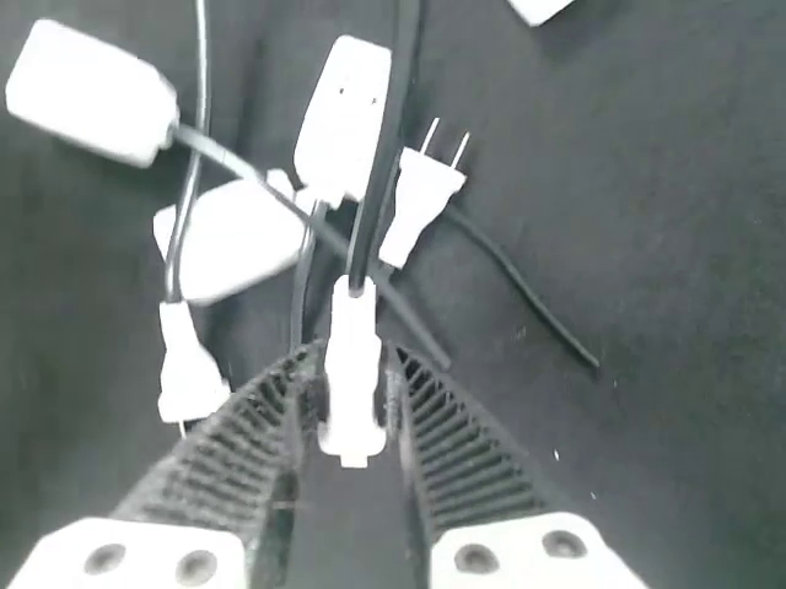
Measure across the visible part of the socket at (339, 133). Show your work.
True size ≈ 5.6 cm
Opposite edges: (321, 202), (365, 41)
Apparent size = √((365 − 321)² + (202 − 41)²) = 167 px
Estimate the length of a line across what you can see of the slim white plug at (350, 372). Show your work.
True size ≈ 1.2 cm
Opposite edges: (324, 372), (378, 372)
Apparent size = 378 − 324 = 54 px
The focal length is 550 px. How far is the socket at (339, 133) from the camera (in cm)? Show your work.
Distance from the camera = focal length × true size ÷ apparent size = 550 × 5.6 ÷ 167 = 18.4 cm
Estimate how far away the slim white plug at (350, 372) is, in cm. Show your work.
Distance from the camera = focal length × true size ÷ apparent size = 550 × 1.2 ÷ 54 = 12.2 cm
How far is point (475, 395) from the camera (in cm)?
20.7
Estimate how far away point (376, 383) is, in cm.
12.7
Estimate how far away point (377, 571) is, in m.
0.204
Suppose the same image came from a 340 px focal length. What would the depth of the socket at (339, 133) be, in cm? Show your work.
Distance from the camera = focal length × true size ÷ apparent size = 340 × 5.6 ÷ 167 = 11.4 cm
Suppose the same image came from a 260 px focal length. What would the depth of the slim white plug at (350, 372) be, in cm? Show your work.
Distance from the camera = focal length × true size ÷ apparent size = 260 × 1.2 ÷ 54 = 5.8 cm
